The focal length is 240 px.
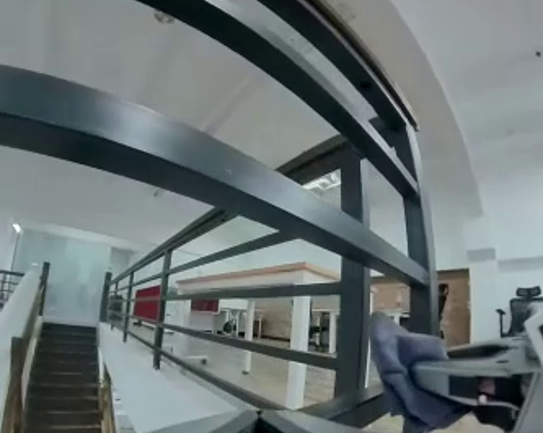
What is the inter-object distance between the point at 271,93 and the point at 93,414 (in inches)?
216.68

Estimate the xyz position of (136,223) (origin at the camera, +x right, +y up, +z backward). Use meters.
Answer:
(-3.419, -0.048, -5.881)

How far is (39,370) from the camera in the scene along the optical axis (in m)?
2.646

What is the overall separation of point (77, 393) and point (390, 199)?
6607 millimetres

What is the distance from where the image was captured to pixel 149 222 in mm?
6091

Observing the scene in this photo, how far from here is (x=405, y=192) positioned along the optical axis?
1.543 feet

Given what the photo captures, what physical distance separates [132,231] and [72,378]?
373.4cm

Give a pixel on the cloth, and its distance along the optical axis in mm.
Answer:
[406,367], 207 mm

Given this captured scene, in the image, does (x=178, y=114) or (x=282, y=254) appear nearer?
(x=178, y=114)

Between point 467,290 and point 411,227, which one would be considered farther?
point 467,290

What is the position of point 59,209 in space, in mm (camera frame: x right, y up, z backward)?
(-4878, 480, -4797)

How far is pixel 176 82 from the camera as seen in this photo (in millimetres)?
3477

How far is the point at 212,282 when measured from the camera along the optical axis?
146.3 centimetres

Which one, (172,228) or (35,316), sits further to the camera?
(172,228)

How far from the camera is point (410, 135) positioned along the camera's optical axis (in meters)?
0.538

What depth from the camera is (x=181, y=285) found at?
1717 mm

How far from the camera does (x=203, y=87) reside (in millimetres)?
3568

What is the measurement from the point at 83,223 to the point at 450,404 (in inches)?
266.70
